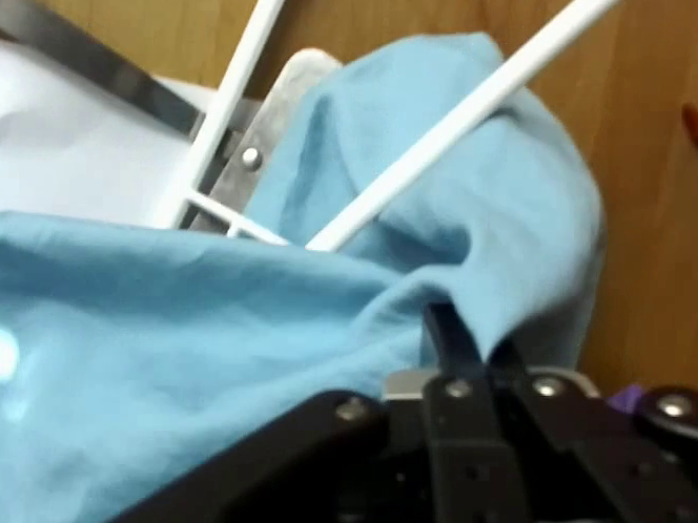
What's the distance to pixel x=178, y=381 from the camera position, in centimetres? 21.0
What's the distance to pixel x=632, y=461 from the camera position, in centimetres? 10.1
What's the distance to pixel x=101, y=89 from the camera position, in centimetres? 23.6
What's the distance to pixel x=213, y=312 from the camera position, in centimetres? 21.0
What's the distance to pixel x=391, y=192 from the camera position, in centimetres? 18.7
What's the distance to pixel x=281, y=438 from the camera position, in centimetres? 11.3
